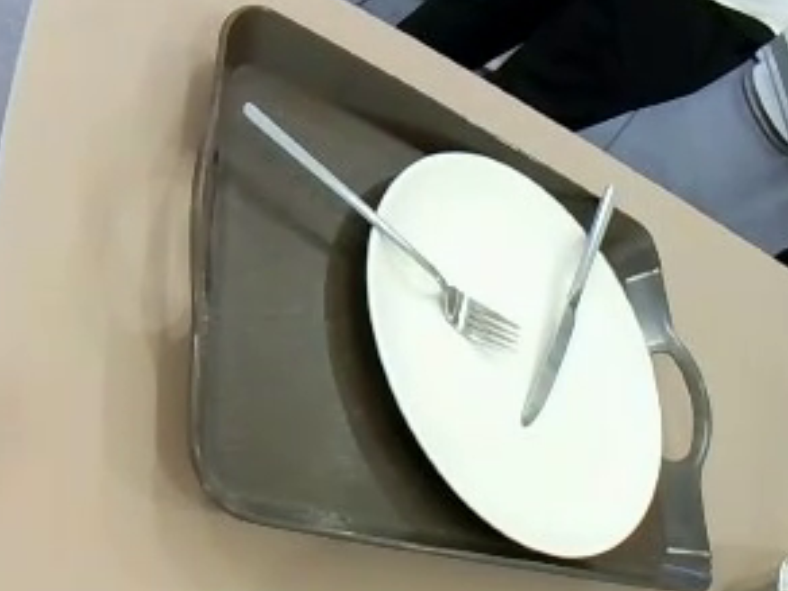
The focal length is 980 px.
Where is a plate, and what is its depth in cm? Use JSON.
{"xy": [565, 484], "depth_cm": 56.6}
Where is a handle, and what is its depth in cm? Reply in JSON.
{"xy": [276, 133], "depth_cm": 48.4}
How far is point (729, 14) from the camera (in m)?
1.158
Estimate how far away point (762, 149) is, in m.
3.815
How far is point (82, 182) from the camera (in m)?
0.414
